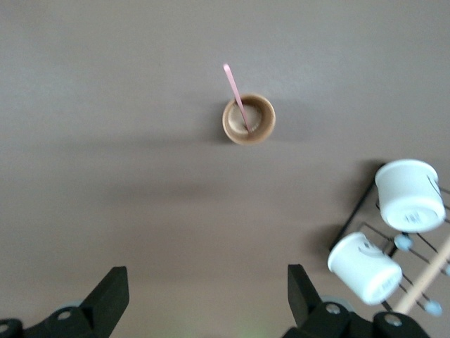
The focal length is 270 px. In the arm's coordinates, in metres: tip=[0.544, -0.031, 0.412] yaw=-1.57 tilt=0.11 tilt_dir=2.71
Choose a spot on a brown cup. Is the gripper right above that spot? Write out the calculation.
Brown cup: at (258, 135)
Spot straight below the gripper: (228, 156)
Offset right in the image ≈ 0.055 m
Offset up in the image ≈ 0.049 m
Image right, in the arm's axes = (cos(yaw), sin(yaw)) = (cos(-1.57), sin(-1.57)) = (0.001, -1.000)
Image up, in the arm's axes = (-sin(yaw), cos(yaw)) = (1.000, 0.001)
Move = offset right · image right + offset up · image up = 0.055 · (0.001, -1.000) + 0.049 · (1.000, 0.001) = (0.049, -0.055) m
Goal = tip + move = (0.544, -0.031) + (0.049, -0.055) = (0.593, -0.086) m
Length of the move = √(0.049² + (-0.055)²) = 0.074 m
Lined up (within 0.02 m)? 0.074 ≥ 0.02, so no
